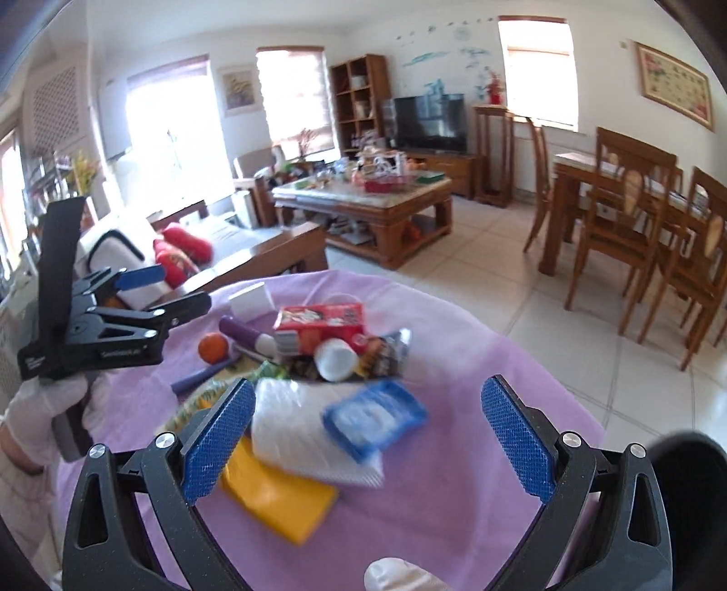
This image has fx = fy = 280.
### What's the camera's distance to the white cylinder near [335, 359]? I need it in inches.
Around 9.3 in.

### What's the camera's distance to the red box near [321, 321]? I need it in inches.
Around 9.9 in.

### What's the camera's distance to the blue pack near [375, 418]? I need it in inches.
Around 7.2 in.

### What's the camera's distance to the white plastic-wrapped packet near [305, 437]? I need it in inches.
Around 7.3 in.

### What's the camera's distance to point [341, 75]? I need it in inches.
Around 124.4 in.

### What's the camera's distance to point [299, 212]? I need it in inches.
Around 94.2 in.

